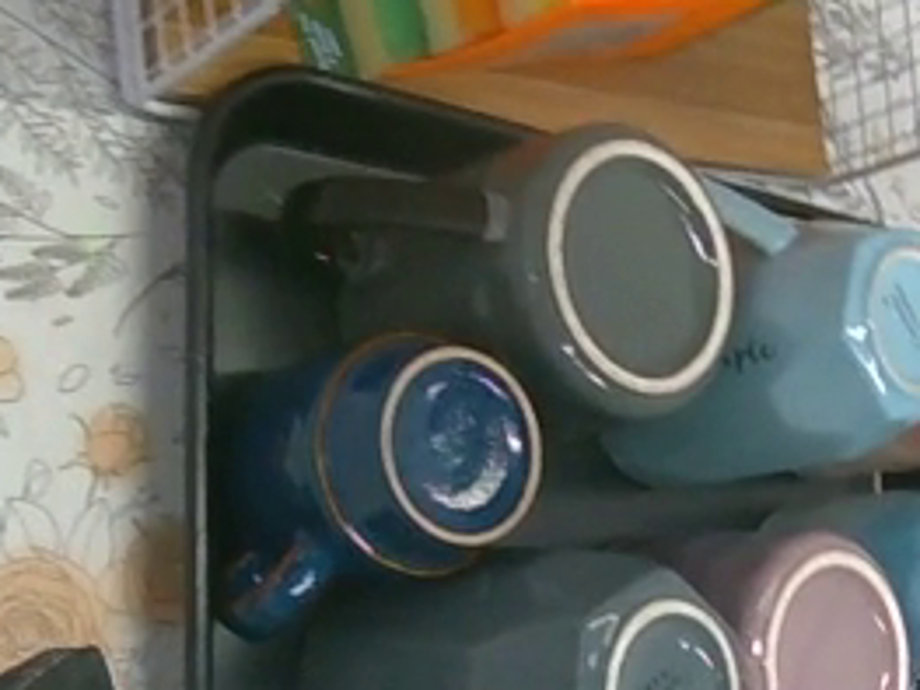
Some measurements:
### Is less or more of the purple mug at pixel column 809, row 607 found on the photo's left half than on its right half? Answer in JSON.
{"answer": "less"}

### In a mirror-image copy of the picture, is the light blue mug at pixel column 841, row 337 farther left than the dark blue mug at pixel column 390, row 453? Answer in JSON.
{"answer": "yes"}

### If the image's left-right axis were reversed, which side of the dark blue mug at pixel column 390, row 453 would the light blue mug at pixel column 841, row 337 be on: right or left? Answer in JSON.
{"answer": "left"}

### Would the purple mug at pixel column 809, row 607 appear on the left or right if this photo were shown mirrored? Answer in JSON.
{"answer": "left"}

